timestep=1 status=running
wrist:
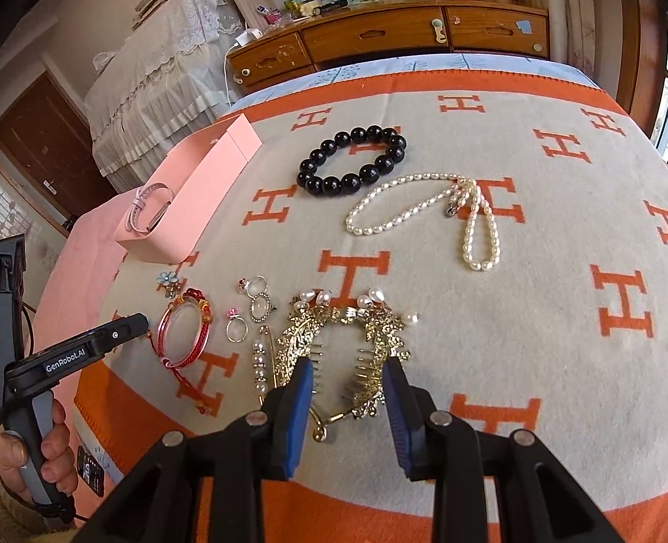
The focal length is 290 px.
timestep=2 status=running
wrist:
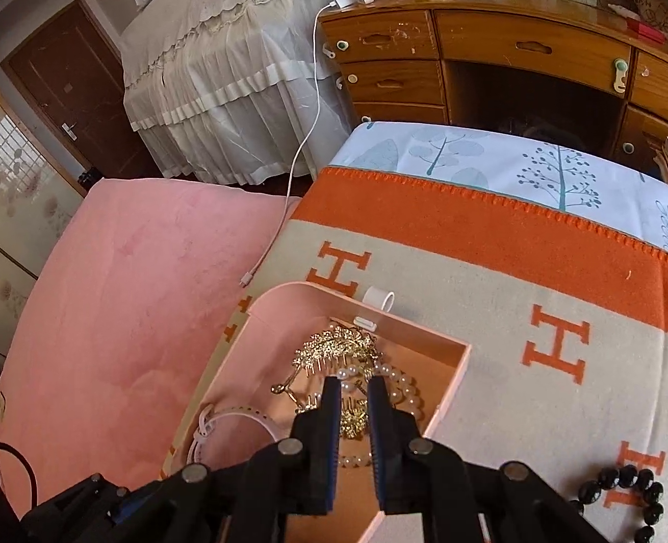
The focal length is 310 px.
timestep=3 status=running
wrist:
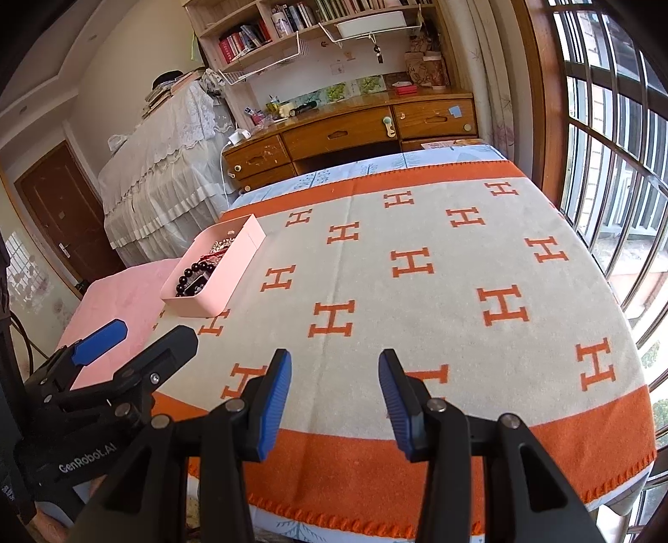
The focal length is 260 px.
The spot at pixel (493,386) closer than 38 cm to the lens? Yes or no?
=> yes
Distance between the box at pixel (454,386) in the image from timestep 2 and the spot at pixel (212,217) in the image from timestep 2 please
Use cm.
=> 57.5 cm
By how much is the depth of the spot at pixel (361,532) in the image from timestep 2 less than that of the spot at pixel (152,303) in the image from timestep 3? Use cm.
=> 55.7 cm
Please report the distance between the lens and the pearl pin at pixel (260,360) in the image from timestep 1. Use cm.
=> 15.7 cm
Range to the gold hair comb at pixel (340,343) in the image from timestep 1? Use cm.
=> 14.9 cm
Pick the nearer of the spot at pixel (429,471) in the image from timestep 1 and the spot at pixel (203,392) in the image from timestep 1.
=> the spot at pixel (429,471) in the image from timestep 1
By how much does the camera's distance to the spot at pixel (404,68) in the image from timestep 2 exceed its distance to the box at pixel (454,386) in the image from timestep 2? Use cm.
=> 61.1 cm
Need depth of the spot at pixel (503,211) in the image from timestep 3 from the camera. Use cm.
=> 29.7 cm
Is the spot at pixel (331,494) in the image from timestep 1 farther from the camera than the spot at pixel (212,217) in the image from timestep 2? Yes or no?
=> no
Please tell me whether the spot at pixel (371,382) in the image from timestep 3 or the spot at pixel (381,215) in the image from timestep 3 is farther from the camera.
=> the spot at pixel (381,215) in the image from timestep 3
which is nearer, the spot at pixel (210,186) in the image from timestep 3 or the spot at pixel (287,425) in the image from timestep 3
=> the spot at pixel (287,425) in the image from timestep 3
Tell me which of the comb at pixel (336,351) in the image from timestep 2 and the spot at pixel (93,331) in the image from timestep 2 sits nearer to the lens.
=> the comb at pixel (336,351) in the image from timestep 2
